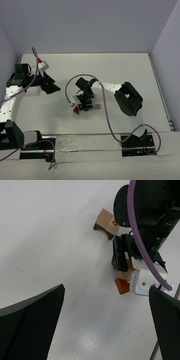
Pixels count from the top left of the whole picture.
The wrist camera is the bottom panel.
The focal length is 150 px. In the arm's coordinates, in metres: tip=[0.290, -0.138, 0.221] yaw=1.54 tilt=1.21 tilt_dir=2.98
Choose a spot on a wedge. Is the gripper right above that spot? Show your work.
Wedge: pixel (122, 286)
Spot straight below the gripper: (80, 304)
Gap right in the image ≈ 0.096 m
Gap up in the image ≈ 0.045 m
Image right, in the arm's axes = (cos(yaw), sin(yaw)) = (cos(1.54), sin(1.54)) = (0.031, 1.000)
Image up, in the arm's axes = (-sin(yaw), cos(yaw)) = (-1.000, 0.031)
Move = gap right × image right + gap up × image up = 0.096 × (0.031, 1.000) + 0.045 × (-1.000, 0.031) = (-0.042, 0.097) m
New position = tip + move = (0.290, -0.138) + (-0.042, 0.097) = (0.248, -0.041) m
Distance to move = √((-0.042)² + 0.097²) = 0.106 m
Lined up (within 0.02 m)? 0.106 ≥ 0.02, so no
